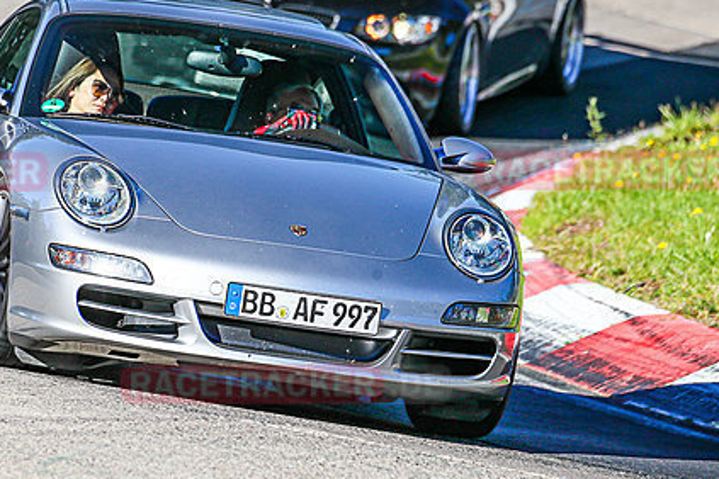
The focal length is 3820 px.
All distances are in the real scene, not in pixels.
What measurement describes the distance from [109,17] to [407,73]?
8.93 m

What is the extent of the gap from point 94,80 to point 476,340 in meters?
2.36

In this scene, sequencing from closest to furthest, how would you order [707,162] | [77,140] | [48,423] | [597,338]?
[48,423]
[77,140]
[597,338]
[707,162]

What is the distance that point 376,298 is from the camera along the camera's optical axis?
12.4 metres

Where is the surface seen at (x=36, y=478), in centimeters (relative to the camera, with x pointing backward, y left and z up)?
(-1015, 86, -64)

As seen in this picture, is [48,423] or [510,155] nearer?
[48,423]

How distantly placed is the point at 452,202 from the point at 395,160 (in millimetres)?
924

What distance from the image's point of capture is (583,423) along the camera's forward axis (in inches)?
596

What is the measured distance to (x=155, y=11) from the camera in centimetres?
1518

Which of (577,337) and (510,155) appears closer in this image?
(577,337)

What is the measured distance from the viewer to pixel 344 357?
12.4 metres

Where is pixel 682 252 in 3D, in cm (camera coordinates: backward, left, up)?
(-1955, -165, -7)

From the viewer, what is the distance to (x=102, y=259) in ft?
40.1

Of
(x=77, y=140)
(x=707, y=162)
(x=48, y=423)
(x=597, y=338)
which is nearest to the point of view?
(x=48, y=423)

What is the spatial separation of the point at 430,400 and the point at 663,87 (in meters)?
16.7

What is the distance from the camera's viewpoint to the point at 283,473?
10.8 meters

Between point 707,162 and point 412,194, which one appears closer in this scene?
point 412,194

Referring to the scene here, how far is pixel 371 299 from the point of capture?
12.4 meters

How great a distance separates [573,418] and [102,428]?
173 inches

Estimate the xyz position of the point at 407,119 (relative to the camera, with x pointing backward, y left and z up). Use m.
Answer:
(-15.27, -0.19, 0.48)

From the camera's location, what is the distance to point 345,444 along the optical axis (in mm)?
11787

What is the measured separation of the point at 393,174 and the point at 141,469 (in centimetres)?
370

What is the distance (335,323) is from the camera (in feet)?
40.4
